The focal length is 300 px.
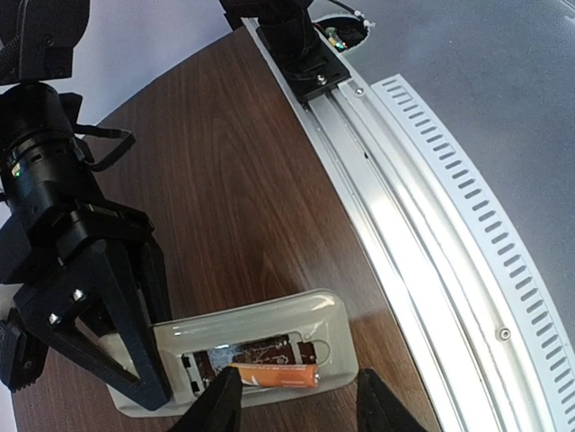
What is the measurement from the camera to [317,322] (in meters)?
0.125

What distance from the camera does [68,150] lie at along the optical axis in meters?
0.128

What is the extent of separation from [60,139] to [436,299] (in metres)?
0.277

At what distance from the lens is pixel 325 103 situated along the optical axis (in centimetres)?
31.8

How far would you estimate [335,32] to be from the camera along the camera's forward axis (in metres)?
0.356

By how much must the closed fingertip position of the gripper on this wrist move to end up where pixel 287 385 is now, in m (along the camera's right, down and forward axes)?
(-0.004, 0.014, 0.022)

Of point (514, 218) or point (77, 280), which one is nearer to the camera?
point (77, 280)

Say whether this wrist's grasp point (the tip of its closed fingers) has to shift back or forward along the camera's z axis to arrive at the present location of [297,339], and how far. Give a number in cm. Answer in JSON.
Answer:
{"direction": "forward", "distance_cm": 3.0}

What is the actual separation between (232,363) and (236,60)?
416mm

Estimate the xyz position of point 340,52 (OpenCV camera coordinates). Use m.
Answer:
(0.057, -0.217, 0.338)

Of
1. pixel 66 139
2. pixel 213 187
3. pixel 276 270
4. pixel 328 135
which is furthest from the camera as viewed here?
pixel 213 187

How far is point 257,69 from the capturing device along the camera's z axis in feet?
1.231

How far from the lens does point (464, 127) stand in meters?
0.256

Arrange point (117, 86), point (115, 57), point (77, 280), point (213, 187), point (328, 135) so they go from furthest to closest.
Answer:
point (117, 86) → point (115, 57) → point (213, 187) → point (328, 135) → point (77, 280)

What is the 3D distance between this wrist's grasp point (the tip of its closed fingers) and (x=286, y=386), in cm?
2.8

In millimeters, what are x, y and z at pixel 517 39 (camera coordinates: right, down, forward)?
(288, -241, 268)

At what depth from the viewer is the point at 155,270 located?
150mm

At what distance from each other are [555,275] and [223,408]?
26.5cm

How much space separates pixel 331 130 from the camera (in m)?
0.302

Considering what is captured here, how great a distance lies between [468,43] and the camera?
0.287m

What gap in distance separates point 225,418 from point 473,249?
0.225 m

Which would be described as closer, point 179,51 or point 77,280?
point 77,280

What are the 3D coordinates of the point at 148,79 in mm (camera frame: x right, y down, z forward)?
(-278, -275, 482)

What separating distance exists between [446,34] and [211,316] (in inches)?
15.93

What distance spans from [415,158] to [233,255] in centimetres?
19.6

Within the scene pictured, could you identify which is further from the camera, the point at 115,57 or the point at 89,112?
the point at 89,112

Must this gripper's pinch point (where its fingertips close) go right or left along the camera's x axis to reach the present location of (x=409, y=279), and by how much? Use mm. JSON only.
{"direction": "right", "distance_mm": 91}
